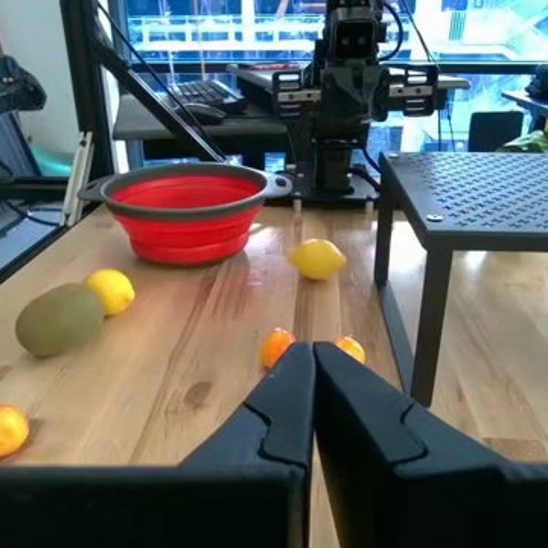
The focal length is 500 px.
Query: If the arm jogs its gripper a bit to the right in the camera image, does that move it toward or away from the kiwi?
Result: away from
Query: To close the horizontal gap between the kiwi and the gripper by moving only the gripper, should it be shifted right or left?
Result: left
